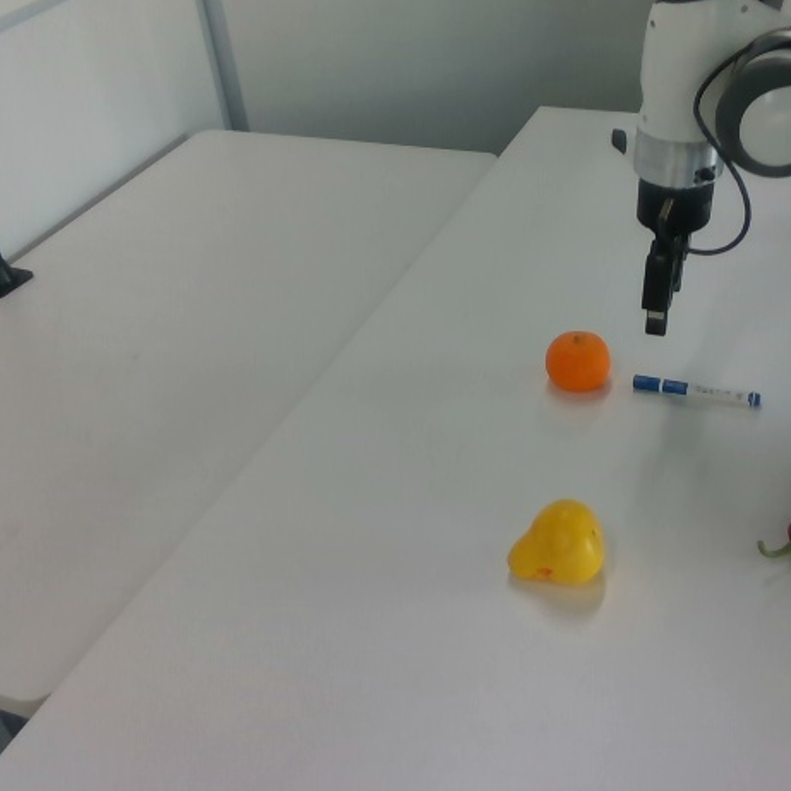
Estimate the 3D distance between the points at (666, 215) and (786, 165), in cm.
17.0
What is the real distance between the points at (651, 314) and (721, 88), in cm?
24.0
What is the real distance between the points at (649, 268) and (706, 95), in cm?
17.5
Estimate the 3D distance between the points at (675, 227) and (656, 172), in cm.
6.3
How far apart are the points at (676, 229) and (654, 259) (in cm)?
3.9
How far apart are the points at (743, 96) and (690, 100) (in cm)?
9.4
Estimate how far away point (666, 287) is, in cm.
103.9
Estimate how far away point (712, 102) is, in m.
0.96
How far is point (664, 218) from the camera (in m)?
1.03
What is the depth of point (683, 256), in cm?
106.7
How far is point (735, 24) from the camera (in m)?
0.92
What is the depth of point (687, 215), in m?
1.03
